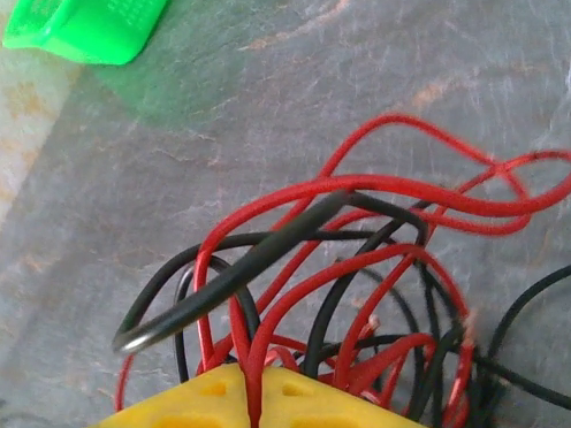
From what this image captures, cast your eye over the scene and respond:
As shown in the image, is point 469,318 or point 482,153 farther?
point 482,153

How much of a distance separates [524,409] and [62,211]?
1.499ft

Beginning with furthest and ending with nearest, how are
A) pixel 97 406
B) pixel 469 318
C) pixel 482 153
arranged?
pixel 97 406, pixel 482 153, pixel 469 318

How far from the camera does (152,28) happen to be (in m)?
0.489

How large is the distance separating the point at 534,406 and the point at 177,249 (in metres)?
0.231

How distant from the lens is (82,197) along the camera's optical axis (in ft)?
1.490

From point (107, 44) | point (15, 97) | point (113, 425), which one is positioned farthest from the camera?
point (15, 97)

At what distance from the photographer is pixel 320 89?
0.285 meters

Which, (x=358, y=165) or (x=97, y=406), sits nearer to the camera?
(x=358, y=165)

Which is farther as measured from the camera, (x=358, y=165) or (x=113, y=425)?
(x=358, y=165)

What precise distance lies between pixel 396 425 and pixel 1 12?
0.738 meters

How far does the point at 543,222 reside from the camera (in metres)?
0.176

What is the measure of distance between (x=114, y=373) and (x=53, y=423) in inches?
3.16

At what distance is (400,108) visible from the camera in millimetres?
240

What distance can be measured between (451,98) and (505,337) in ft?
0.376

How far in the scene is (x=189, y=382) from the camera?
0.080 m

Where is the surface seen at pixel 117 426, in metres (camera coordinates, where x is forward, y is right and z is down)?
(0.065, -0.025, 0.032)

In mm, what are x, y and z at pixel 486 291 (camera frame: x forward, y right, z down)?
(180, 78, 30)

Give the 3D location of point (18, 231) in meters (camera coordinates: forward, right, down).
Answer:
(0.536, -0.331, 0.022)

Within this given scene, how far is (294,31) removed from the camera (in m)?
0.325

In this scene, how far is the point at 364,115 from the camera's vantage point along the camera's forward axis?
0.253m

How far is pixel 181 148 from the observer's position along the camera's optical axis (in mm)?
363

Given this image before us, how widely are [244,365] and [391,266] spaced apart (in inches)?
5.33
